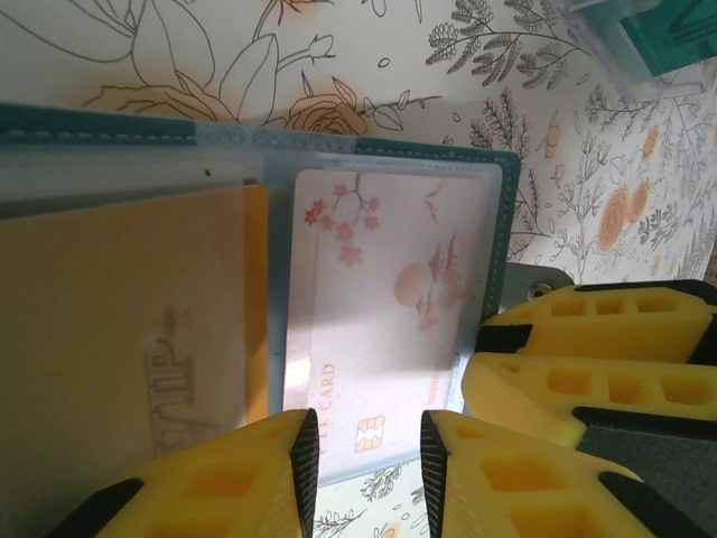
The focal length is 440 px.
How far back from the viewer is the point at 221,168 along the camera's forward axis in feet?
0.262

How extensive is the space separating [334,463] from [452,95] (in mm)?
116

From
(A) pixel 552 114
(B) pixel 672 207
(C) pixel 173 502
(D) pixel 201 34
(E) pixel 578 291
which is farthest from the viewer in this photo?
(B) pixel 672 207

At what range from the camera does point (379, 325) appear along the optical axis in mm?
115

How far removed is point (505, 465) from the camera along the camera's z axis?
0.069m

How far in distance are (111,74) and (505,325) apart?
0.120 m

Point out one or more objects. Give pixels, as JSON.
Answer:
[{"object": "clear tray", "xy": [650, 34]}]

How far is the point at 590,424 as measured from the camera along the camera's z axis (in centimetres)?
9.1

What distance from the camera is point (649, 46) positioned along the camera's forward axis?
0.624 feet

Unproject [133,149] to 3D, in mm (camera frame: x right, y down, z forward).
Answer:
(-38, -20, 71)

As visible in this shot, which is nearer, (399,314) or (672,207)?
(399,314)

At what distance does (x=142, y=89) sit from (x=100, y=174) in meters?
0.024

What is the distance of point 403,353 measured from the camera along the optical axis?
124 millimetres

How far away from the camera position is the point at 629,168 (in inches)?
10.10

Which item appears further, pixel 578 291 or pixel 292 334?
pixel 578 291

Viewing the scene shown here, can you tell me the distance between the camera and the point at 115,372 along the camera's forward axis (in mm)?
65

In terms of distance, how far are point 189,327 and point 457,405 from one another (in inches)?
3.84

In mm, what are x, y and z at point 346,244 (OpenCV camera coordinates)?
(-4, -6, 103)
